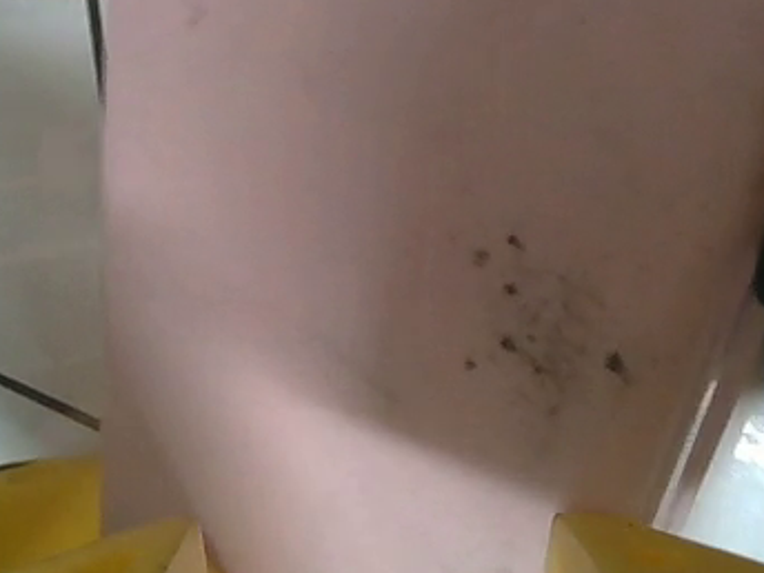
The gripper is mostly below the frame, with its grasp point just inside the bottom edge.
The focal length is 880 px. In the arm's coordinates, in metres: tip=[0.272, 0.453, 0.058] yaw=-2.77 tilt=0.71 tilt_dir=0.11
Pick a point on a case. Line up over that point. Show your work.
Case: at (445, 141)
Spot straight below the gripper: (444, 507)
Error right in the picture ≈ -0.001 m
Error up in the picture ≈ 0.043 m
Picture right, in the arm's axes = (cos(yaw), sin(yaw)) = (cos(-2.77), sin(-2.77)) = (-0.932, -0.363)
Picture up, in the arm's axes = (-sin(yaw), cos(yaw)) = (0.363, -0.932)
Move = error right × picture right + error up × picture up = -0.001 × (-0.932, -0.363) + 0.043 × (0.363, -0.932) = (0.017, -0.040) m
New position = tip + move = (0.272, 0.453) + (0.017, -0.040) = (0.289, 0.413) m
Length of the move = √(0.017² + (-0.040)²) = 0.043 m
Lined up to begin with (within 0.02 m)? 0.043 ≥ 0.02, so no
